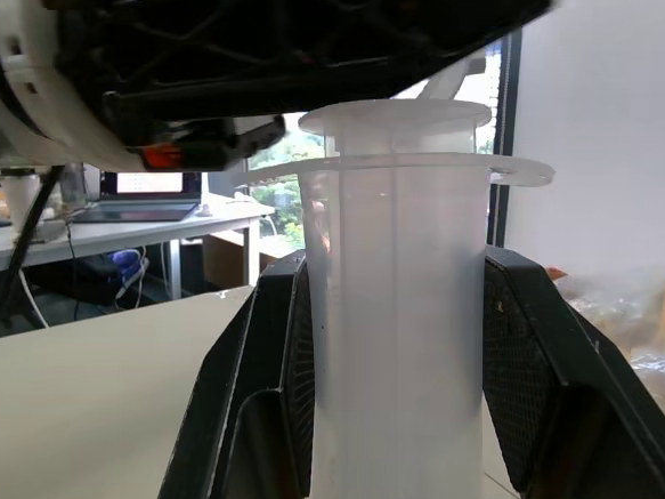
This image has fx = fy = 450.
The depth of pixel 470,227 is 79 millimetres.
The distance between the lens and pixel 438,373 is 81 millimetres.
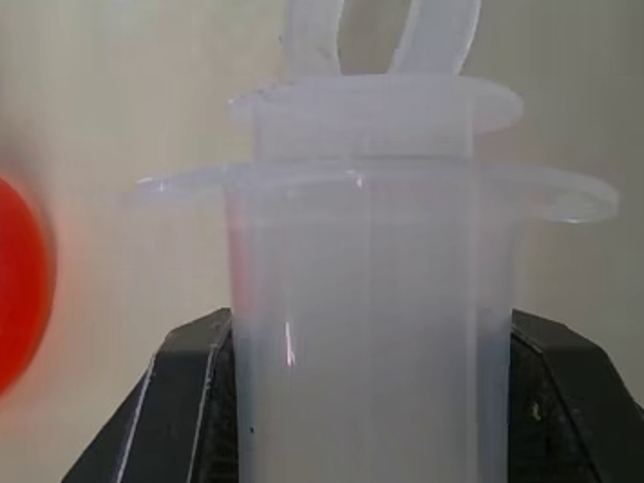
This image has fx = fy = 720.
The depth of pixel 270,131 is 81 millimetres.
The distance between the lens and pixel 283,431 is 77 millimetres.
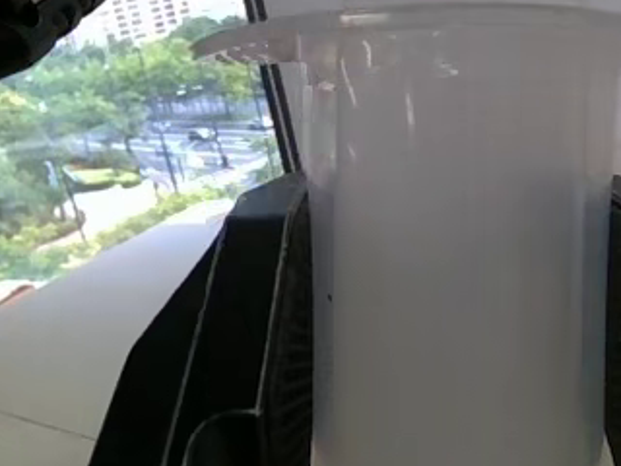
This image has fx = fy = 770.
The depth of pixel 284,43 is 84 millimetres.
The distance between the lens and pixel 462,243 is 78 millimetres.
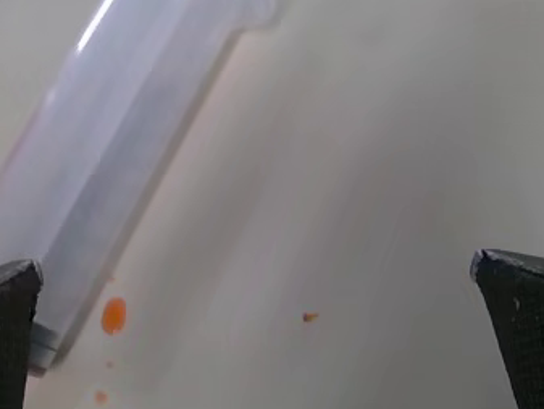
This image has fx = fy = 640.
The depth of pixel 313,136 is 170 millimetres.
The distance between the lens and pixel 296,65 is 182 millimetres.
